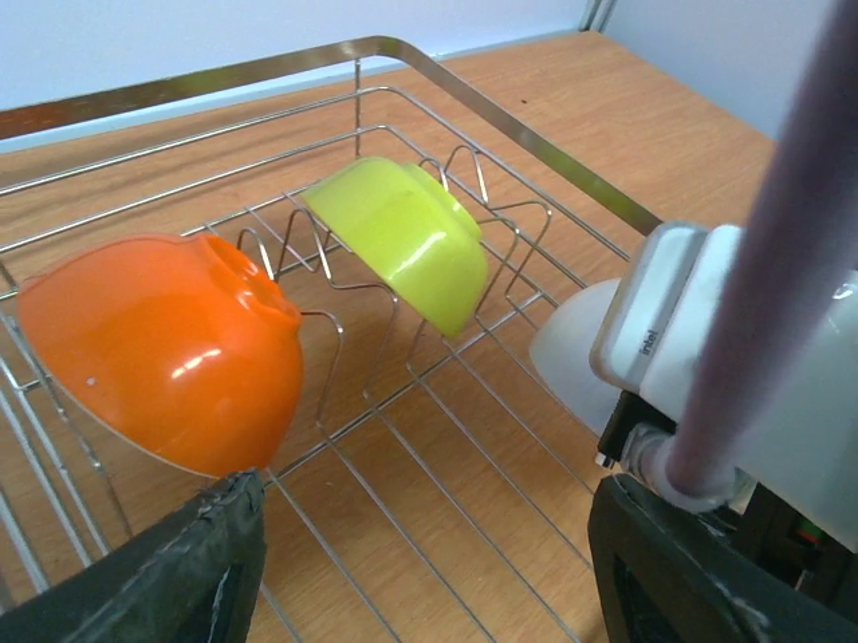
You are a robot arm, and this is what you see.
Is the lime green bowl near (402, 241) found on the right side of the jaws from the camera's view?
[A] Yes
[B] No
B

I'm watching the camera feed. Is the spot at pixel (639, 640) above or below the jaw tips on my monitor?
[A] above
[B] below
B

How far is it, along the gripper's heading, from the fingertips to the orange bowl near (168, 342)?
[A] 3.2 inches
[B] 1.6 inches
A

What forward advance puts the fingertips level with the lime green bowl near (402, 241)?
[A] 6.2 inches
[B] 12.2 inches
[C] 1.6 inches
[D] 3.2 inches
A

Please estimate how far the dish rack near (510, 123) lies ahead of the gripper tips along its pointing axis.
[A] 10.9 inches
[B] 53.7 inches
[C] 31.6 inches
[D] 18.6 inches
A

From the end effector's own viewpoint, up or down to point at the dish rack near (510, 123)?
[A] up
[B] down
A

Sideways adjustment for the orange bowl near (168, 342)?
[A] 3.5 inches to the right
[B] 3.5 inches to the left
B

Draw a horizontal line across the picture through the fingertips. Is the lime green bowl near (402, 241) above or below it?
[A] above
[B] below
A

